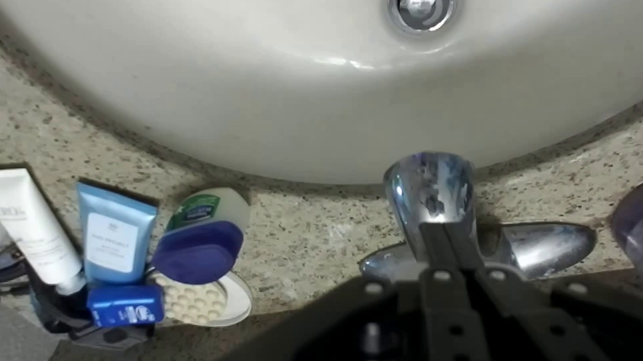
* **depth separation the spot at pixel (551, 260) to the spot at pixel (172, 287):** 7.3cm
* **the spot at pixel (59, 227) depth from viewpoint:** 35.9cm
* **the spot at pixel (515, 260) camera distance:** 30.7cm
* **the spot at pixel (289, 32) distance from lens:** 33.8cm
